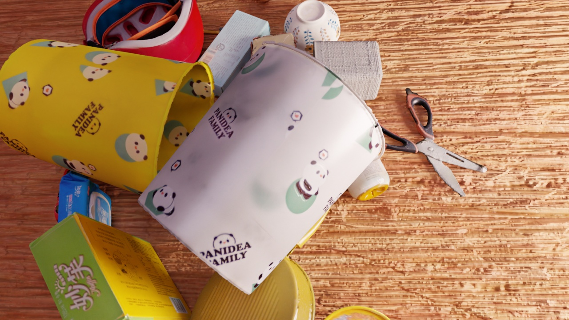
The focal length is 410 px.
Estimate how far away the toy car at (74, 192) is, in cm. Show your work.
Edges: (65, 170), (59, 221)
Physical size ~ 9.0 cm
Size in the image = sqrt((65 - 59)**2 + (221 - 170)**2) = 51 px
Depth = focal length * physical size / size in the image = 410 * 9.0 / 51 = 72.4 cm
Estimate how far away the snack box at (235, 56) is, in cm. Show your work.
Edges: (269, 24), (214, 91)
Physical size ~ 16.9 cm
Size in the image = sqrt((269 - 214)**2 + (91 - 24)**2) = 87 px
Depth = focal length * physical size / size in the image = 410 * 16.9 / 87 = 79.6 cm
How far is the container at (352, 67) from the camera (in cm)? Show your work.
Edges: (314, 57), (380, 57)
Physical size ~ 11.8 cm
Size in the image = 380 - 314 = 66 px
Depth = focal length * physical size / size in the image = 410 * 11.8 / 66 = 73.3 cm
